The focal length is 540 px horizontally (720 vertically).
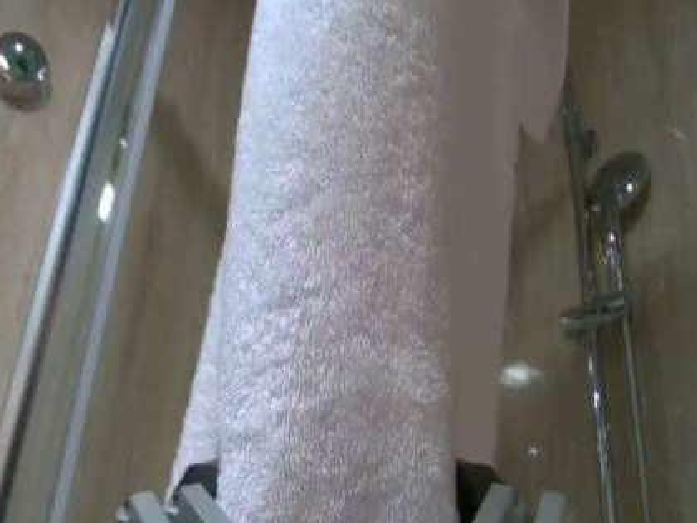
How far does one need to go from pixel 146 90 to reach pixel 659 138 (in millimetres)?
807

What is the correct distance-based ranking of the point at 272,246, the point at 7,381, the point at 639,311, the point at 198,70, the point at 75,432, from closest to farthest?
the point at 272,246, the point at 75,432, the point at 7,381, the point at 639,311, the point at 198,70

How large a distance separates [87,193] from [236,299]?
33.6cm

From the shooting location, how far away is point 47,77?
2.916 ft

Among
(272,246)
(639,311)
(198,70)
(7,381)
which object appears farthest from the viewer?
(198,70)

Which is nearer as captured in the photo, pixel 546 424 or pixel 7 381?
pixel 7 381

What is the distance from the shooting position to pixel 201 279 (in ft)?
3.035

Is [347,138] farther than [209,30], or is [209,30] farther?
[209,30]

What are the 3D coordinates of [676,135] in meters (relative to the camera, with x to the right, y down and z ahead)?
(0.511, -0.147, 0.890)

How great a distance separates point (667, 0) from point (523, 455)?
24.99 inches

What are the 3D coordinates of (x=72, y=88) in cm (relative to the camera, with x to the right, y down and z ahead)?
(-47.8, -22.4, 91.0)

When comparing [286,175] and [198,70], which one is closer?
[286,175]

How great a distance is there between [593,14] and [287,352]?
43.95 inches

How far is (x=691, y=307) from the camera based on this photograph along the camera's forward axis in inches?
31.75

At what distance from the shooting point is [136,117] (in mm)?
472

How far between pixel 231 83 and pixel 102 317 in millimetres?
746

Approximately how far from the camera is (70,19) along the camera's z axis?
94.5cm

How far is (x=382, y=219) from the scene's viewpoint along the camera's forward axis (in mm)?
187

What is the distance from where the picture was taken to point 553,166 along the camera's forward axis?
108.8cm

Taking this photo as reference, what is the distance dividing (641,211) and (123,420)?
85.0cm

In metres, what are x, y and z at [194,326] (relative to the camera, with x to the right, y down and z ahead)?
(-0.261, 0.082, 0.894)

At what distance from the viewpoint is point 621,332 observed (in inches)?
33.78

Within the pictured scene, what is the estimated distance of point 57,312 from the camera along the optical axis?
41.9cm
